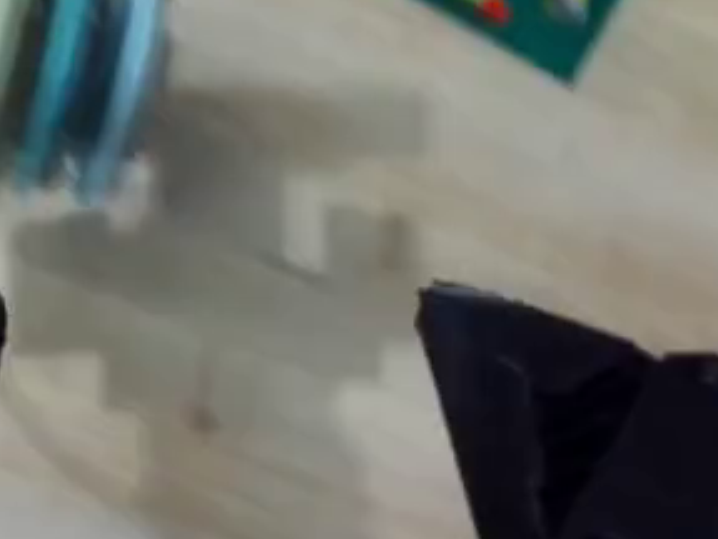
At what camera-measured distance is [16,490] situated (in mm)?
409

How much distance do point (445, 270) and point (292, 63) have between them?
0.124 meters

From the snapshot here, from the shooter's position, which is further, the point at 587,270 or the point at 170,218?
the point at 587,270

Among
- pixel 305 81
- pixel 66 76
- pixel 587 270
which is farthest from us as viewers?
pixel 587 270

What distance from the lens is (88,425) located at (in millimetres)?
416

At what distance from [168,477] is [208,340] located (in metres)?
0.068

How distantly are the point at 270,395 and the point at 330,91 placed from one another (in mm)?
148

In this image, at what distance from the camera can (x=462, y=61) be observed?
1.483ft

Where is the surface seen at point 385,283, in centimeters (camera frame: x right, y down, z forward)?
(1.1, 0.6, 44.9)

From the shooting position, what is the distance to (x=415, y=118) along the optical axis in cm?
44.8

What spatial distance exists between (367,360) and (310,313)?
37 millimetres

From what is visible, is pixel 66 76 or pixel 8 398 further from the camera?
pixel 8 398

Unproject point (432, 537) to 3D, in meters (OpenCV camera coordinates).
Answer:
(0.034, 0.132, 0.465)

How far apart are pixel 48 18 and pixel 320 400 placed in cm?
21.9

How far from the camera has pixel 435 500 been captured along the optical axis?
1.520ft

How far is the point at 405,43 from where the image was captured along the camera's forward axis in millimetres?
444

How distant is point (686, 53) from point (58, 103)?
322 millimetres

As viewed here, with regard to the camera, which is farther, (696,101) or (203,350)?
(696,101)

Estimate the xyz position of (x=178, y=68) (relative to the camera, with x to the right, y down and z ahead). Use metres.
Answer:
(-0.084, -0.094, 0.416)

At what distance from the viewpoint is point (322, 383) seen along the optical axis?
444 millimetres

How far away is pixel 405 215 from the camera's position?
449mm

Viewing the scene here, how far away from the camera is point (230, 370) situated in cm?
43.2

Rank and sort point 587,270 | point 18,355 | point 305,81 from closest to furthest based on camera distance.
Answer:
point 18,355, point 305,81, point 587,270
